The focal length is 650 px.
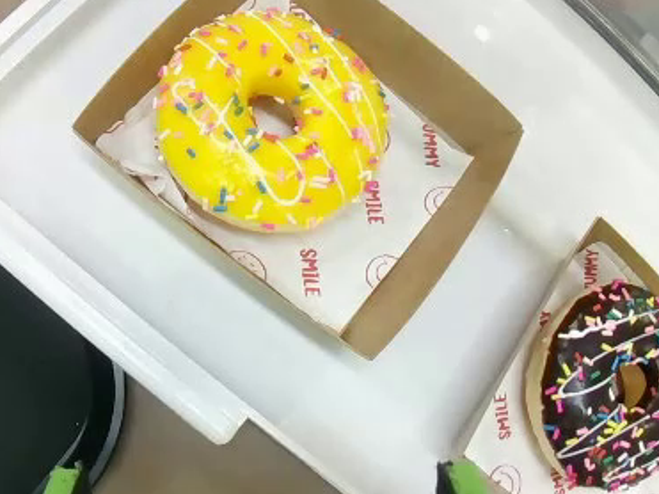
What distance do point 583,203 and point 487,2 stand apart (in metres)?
0.10

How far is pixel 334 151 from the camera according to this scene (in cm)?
22.8

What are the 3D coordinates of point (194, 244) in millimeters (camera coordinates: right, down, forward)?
(-49, -1, 233)

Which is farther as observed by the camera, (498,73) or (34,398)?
(498,73)

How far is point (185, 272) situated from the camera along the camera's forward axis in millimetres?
232

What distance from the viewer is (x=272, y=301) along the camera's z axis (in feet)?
0.77

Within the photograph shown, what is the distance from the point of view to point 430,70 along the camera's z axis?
0.25 metres

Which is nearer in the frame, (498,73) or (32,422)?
(32,422)

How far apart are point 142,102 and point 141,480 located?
14.5 cm

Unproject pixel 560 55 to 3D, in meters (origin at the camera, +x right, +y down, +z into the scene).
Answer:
(0.110, -0.089, 0.284)

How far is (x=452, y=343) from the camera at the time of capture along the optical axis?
24.5 centimetres

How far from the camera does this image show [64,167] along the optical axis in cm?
23.0

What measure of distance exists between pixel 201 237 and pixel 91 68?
84 mm

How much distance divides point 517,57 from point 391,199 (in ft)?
0.31

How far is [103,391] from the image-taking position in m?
0.22

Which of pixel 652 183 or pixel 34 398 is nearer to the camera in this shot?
pixel 34 398

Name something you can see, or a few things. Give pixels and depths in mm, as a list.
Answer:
- white tray [414,418]: 235 mm

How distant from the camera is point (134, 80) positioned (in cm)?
23.7
